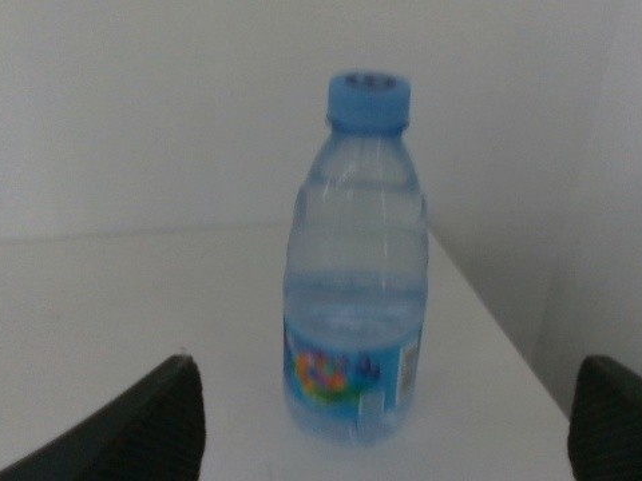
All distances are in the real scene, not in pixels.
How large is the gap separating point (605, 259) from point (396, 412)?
0.287m

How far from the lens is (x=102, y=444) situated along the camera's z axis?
0.277 ft

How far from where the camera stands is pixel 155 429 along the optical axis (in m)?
0.096

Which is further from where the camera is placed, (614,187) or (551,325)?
(551,325)

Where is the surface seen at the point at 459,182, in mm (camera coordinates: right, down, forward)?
(112, -47, 486)

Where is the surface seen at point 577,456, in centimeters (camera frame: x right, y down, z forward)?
(4.8, 4.1, 11.3)

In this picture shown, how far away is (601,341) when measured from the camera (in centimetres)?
49.3

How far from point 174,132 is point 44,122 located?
0.259ft

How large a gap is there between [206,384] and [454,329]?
0.498 ft

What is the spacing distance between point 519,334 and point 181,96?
0.395 meters

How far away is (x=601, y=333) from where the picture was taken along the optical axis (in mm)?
493

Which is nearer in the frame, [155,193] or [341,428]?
[341,428]

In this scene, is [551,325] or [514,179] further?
[551,325]

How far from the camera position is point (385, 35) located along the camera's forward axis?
41.3 centimetres

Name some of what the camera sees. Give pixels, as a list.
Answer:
- bottle (355, 279)

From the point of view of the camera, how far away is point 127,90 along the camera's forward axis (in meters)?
0.396

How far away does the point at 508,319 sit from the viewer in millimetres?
581

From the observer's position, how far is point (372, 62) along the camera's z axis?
41.9cm
